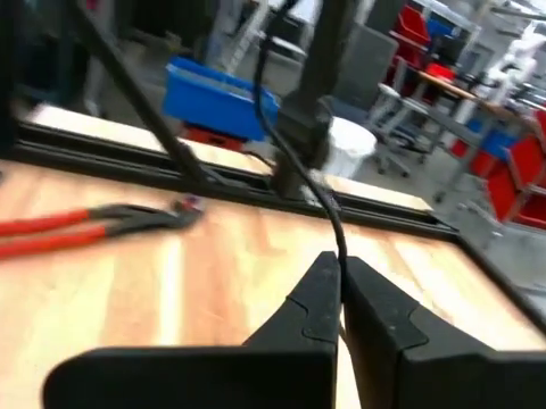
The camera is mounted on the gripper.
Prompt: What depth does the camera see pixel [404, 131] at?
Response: 3.55 m.

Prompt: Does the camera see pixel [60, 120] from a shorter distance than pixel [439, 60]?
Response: Yes.

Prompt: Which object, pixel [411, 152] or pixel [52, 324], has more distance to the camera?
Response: Pixel [411, 152] is the farther one.

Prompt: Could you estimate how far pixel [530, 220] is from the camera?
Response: About 2.79 m from the camera.

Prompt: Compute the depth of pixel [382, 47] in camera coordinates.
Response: Roughly 2.70 m from the viewpoint.

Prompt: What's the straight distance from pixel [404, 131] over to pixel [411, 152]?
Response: roughly 0.80 m

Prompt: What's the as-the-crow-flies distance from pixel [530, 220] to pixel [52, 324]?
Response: I get 3.37 m.

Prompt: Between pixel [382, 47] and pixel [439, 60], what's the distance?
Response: About 1.87 m, straight-line.

